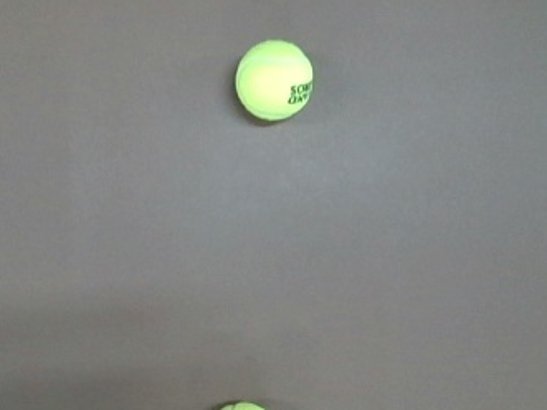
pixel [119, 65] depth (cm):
58.2
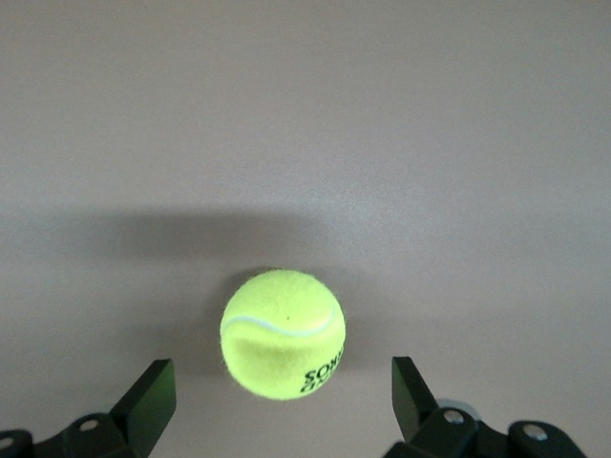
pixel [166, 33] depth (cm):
21.3
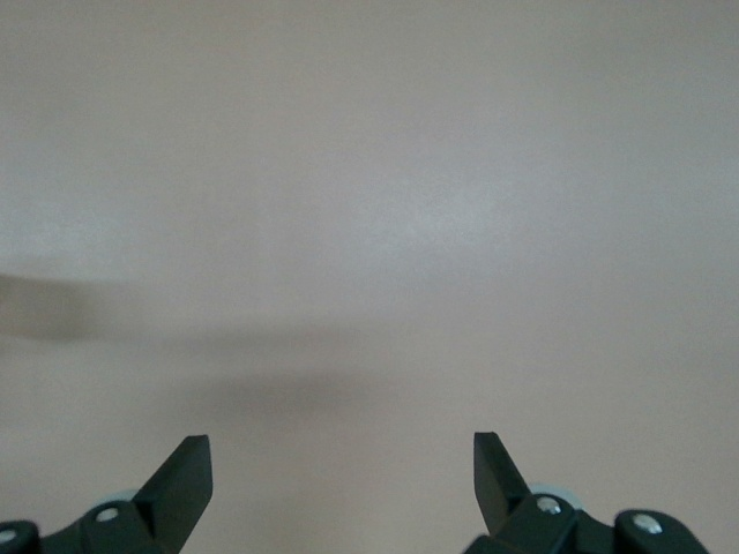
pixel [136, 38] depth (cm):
56.9
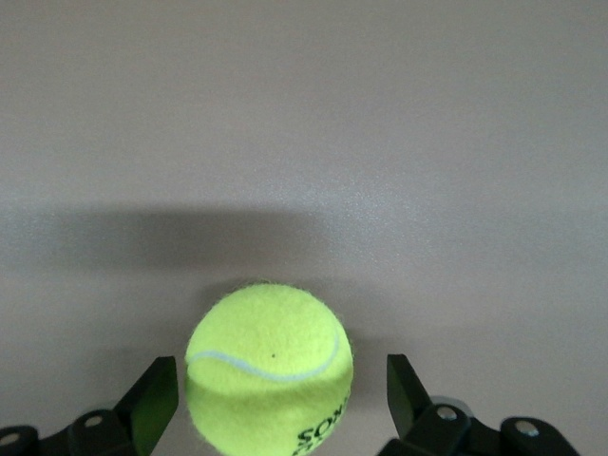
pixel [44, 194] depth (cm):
16.2
